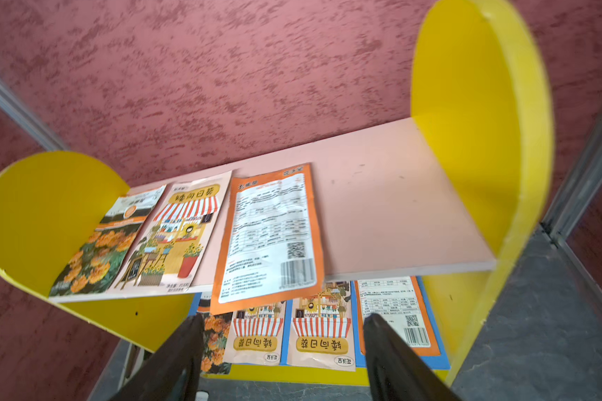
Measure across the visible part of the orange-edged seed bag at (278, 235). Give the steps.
Physical size ~ 10.8 cm
Edge pixels: (221, 244), (320, 230)
Size in the image = sqrt((320 - 221)**2 + (244 - 230)**2) = 100 px
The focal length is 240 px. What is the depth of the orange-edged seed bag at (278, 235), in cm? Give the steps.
Depth = focal length * physical size / size in the image = 240 * 10.8 / 100 = 25.9 cm
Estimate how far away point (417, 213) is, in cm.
20.9
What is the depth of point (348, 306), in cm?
42.6
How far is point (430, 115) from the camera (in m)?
0.244
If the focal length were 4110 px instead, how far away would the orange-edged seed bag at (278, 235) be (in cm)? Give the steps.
Depth = focal length * physical size / size in the image = 4110 * 10.8 / 100 = 443.9 cm
